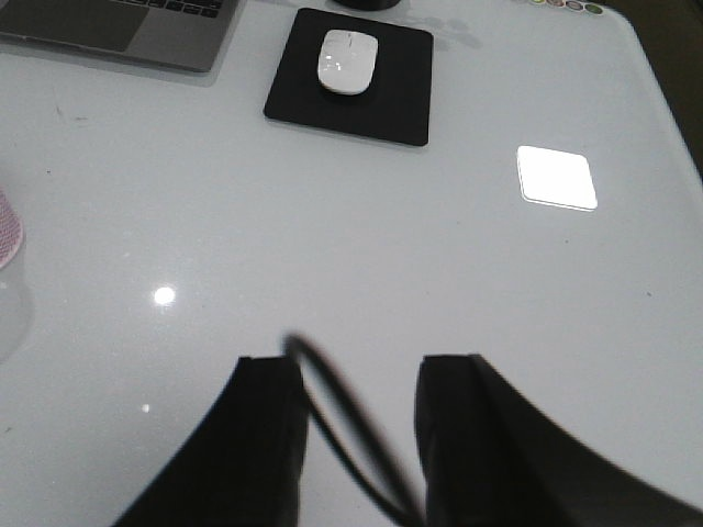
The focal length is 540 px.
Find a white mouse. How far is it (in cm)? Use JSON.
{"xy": [347, 52], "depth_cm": 57.1}
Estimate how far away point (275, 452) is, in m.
0.08
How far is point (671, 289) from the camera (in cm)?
46.6
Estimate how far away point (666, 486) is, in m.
0.36
